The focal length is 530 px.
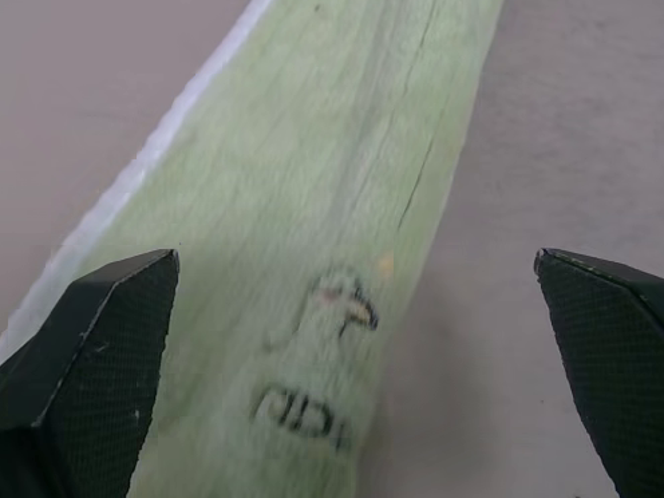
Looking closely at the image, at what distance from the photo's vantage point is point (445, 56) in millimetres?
184

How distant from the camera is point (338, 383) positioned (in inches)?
4.55

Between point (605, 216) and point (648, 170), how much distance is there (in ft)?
0.095

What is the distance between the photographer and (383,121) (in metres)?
0.164

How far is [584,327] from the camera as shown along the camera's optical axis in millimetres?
91

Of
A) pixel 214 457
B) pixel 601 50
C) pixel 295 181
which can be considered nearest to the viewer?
pixel 214 457

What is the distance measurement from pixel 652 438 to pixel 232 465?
0.070 meters

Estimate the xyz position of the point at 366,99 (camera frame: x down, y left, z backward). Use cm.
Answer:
(-4.7, -1.1, -16.6)

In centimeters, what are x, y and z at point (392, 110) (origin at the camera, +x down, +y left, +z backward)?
(-4.4, -1.9, -16.7)

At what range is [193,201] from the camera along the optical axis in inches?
5.67

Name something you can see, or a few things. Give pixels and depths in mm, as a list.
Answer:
- towel (376, 105): 166 mm

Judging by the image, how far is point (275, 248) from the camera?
0.135m

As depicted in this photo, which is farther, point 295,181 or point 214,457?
point 295,181

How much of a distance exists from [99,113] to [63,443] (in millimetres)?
153

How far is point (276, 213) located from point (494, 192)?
7.8 centimetres

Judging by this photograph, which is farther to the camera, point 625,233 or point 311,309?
point 625,233

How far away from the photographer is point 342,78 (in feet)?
0.554

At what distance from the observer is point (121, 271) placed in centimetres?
8.1
